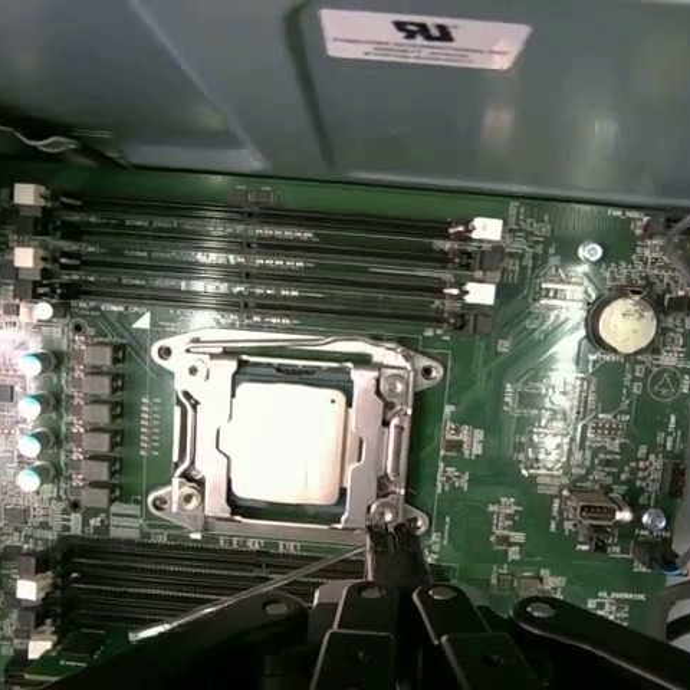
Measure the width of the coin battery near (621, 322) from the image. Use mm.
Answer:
24mm or so.
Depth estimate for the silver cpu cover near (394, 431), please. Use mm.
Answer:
It's 198mm away.
